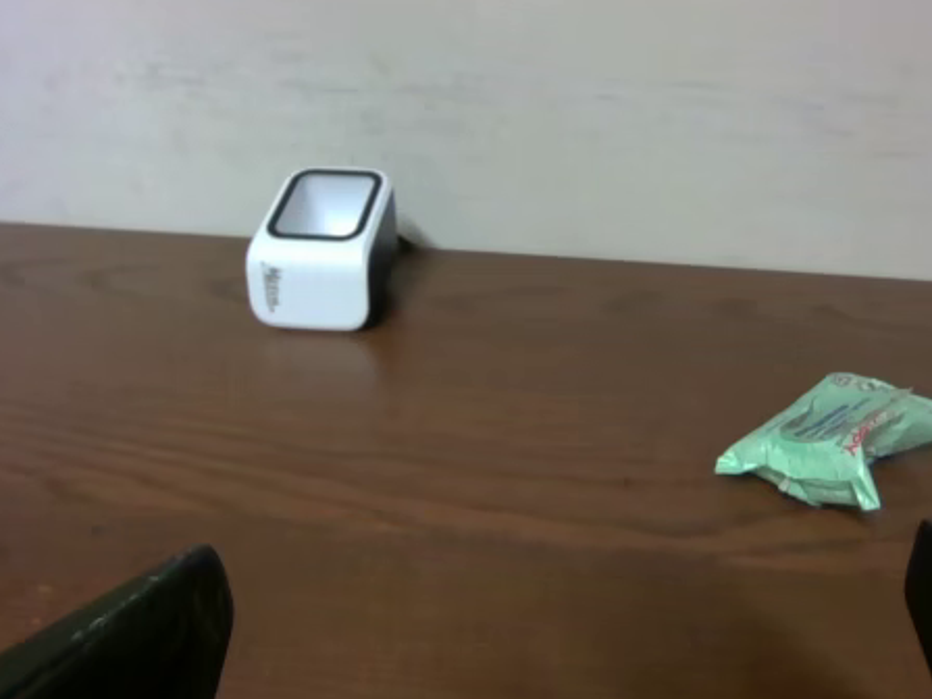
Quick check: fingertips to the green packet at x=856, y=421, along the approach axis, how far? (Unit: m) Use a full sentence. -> Moving straight along its axis, the tool tip reaches the level of the green packet at x=856, y=421 after 0.234 m.
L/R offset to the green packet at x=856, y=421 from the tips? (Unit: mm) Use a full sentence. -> Lining my fingers up with the green packet at x=856, y=421 takes a sideways move of 158 mm to the right.
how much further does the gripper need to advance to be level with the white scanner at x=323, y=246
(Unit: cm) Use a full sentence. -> Ignoring sideways offset, the white scanner at x=323, y=246 is ahead of the fingertips along the gripper's pointing direction by 37.5 cm.
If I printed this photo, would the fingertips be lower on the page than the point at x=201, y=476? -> Yes.
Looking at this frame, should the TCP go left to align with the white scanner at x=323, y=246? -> Yes
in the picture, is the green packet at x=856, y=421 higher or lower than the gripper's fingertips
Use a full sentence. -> In the picture, the green packet at x=856, y=421 appears higher than the gripper's fingertips.
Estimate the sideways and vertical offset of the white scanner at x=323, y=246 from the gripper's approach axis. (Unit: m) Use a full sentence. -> The alignment correction needed for the white scanner at x=323, y=246 in the end effector's frame is 0.158 m to the left and 0.056 m down.
